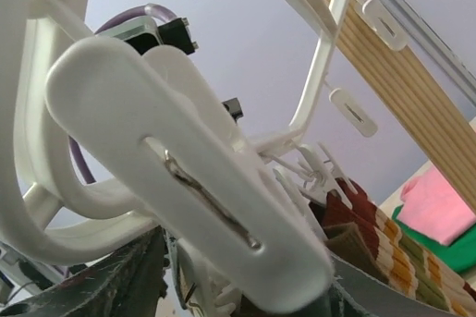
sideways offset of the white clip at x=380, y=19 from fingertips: 13.1 centimetres to the right
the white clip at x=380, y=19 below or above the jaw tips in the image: above
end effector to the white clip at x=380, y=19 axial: 24.4 centimetres
